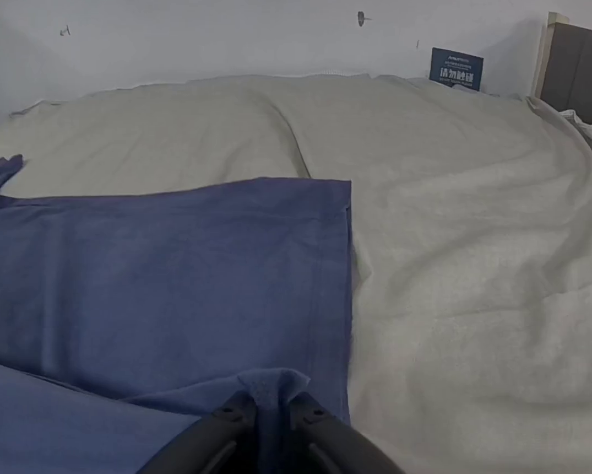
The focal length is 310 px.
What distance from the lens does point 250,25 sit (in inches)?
30.73

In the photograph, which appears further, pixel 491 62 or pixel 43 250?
pixel 491 62

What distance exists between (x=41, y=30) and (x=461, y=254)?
1.401 m

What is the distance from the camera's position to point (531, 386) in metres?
0.136

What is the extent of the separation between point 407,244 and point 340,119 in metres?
0.272

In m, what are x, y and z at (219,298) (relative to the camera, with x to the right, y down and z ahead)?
(-0.046, 0.037, 0.181)

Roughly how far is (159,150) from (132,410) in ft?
1.047

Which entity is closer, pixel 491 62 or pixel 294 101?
pixel 294 101

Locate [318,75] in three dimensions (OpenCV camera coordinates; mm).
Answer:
(64, -427, 763)

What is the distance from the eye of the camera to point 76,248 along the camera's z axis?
0.689 feet

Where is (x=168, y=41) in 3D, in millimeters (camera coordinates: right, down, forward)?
(-383, -614, 800)

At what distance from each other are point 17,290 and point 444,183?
0.399 metres

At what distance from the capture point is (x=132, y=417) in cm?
12.4

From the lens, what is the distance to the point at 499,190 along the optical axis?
290mm

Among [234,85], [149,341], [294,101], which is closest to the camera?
[149,341]

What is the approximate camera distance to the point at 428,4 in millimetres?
706

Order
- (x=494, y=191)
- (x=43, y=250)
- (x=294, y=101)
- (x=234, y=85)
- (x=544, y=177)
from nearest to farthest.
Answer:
(x=43, y=250) < (x=494, y=191) < (x=544, y=177) < (x=294, y=101) < (x=234, y=85)

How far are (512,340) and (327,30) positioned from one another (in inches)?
35.83

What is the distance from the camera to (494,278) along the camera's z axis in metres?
0.198

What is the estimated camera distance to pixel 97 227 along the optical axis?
8.87 inches

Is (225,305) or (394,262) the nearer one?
(225,305)

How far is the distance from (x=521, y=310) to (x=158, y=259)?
10.05 inches

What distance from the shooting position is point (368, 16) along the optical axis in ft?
2.462
